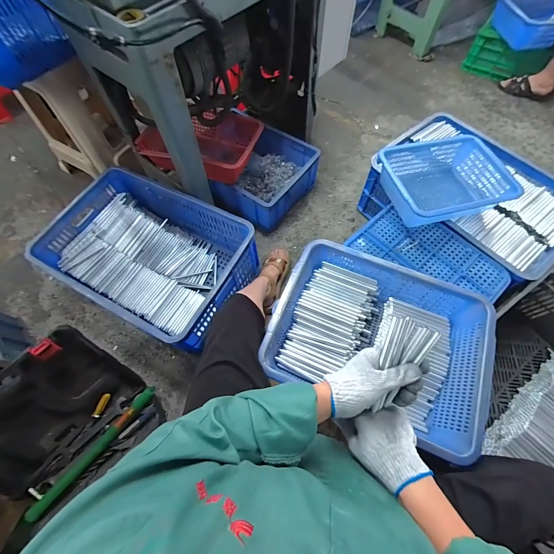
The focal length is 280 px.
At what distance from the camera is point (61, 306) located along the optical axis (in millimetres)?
1005

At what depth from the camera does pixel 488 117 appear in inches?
57.46

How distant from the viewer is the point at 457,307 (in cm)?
67.2

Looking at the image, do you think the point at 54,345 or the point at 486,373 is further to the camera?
the point at 54,345

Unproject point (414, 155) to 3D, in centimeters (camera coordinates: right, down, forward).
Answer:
(49.3, -43.7, 100.5)

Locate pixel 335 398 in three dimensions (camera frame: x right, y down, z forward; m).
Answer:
(0.078, 0.160, 0.368)

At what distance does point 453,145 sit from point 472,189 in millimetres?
222

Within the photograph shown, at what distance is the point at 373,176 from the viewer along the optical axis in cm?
101.3

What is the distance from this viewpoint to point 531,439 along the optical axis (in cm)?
71.9

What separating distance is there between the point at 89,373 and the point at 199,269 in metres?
0.463

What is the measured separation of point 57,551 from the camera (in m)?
0.166

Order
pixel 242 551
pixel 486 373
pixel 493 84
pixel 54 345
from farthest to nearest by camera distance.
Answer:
pixel 493 84 → pixel 54 345 → pixel 486 373 → pixel 242 551

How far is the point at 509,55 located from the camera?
149.8 centimetres

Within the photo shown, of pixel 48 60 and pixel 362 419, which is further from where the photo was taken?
pixel 48 60

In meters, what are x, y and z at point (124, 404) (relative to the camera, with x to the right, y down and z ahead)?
(-0.456, 0.382, 0.838)

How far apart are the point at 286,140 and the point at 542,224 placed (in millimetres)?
948

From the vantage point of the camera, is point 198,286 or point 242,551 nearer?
point 242,551

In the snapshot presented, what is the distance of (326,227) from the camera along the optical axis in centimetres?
116.6

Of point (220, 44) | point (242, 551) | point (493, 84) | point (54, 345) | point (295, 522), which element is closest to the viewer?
point (242, 551)

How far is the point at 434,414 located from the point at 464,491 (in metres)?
0.179

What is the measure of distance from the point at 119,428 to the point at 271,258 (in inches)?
27.53

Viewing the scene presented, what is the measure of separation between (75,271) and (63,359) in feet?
1.050

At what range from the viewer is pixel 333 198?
4.049 feet
